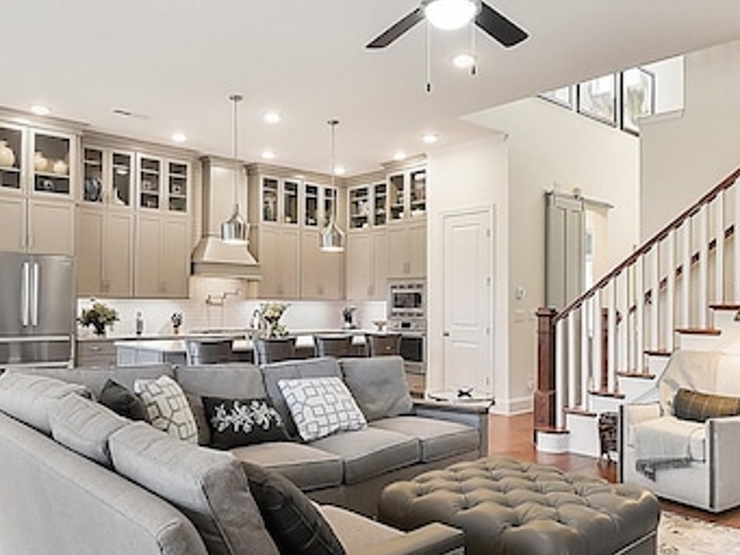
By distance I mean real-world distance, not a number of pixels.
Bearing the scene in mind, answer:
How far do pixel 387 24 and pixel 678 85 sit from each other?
3973 mm

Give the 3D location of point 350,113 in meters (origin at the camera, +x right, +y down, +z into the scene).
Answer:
(-0.19, -1.56, 6.49)

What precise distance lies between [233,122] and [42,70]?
1885mm

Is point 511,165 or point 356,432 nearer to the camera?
point 356,432

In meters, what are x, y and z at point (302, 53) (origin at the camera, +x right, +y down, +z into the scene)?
(-0.49, -1.62, 4.93)

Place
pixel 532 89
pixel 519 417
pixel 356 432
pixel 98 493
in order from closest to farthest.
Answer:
pixel 98 493
pixel 356 432
pixel 532 89
pixel 519 417

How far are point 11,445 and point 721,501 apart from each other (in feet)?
12.4

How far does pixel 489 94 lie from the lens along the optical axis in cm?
596

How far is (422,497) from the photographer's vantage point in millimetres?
2690

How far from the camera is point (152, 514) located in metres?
1.35

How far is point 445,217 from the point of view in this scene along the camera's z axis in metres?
7.91

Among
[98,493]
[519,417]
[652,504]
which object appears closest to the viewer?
[98,493]

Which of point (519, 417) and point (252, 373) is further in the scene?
point (519, 417)

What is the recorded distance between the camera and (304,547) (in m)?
1.65

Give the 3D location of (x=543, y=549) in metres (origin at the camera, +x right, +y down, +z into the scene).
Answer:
(0.60, 0.94, 2.19)

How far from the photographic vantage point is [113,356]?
716 centimetres

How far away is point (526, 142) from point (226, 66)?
12.1 ft

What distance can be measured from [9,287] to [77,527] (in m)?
5.16

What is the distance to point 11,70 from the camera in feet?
17.6

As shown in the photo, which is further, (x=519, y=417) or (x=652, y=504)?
(x=519, y=417)

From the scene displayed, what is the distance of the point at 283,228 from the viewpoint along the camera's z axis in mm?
8813

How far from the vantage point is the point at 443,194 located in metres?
7.97

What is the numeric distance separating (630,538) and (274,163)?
7000 millimetres
